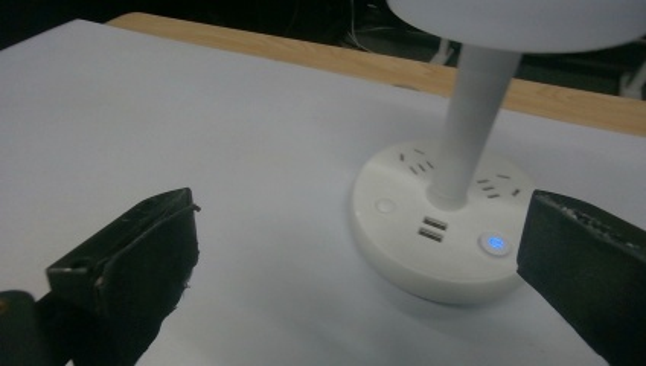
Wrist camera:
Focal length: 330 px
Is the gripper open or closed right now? It is open.
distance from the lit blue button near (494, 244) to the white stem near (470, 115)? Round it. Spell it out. seven centimetres
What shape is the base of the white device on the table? The base is round, like a thick disc.
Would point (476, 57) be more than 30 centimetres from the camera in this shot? nope
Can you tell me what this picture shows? A white lamp-like device with power sockets and USB ports in its base stands on a white surface, with two dark gripper fingers in the foreground.
